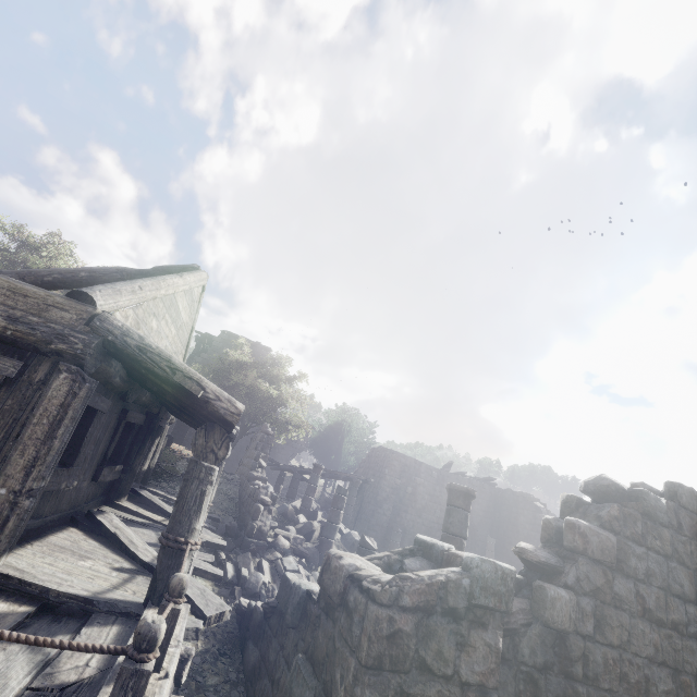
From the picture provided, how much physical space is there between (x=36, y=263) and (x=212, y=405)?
63.8 feet

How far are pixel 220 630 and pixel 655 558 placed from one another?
7674mm

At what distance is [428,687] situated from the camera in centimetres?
290

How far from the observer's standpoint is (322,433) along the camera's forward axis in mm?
38719

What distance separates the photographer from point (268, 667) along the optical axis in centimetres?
535

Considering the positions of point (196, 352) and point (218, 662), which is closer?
point (218, 662)

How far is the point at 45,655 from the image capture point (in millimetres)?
3076

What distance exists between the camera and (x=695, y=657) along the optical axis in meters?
4.53

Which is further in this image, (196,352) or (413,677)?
(196,352)

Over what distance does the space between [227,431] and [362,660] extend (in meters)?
3.49

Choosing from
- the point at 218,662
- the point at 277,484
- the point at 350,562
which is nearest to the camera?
the point at 350,562

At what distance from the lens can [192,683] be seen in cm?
557

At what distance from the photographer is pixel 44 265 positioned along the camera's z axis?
59.9ft

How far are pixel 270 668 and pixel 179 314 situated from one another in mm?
7592

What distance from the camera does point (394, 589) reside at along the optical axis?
3033 mm

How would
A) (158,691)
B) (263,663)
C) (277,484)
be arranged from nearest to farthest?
(158,691) → (263,663) → (277,484)

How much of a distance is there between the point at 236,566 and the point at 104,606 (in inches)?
246

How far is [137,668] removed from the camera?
87.7 inches

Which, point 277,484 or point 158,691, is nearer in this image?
point 158,691

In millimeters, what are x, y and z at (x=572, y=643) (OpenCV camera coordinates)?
(2500, 3290, 3893)

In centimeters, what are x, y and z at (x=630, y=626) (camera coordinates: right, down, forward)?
(344, 340, 425)

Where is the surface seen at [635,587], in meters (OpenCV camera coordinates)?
(3.66, 3.05, 4.45)

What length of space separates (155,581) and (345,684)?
2.78 metres
